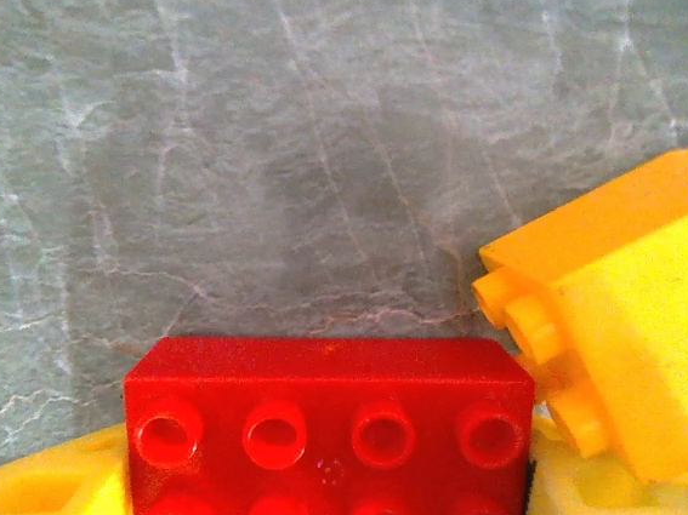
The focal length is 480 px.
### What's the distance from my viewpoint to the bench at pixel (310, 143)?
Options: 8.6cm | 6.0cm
8.6cm

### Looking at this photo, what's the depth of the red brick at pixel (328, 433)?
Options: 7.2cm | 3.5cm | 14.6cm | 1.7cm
7.2cm

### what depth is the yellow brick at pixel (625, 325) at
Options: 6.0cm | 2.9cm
6.0cm

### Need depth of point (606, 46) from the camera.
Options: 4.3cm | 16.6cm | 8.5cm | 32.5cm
8.5cm

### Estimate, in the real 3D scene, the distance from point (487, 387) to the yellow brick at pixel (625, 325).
2.1cm.

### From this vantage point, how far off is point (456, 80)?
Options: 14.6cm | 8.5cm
8.5cm

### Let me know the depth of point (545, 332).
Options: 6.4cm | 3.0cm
6.4cm

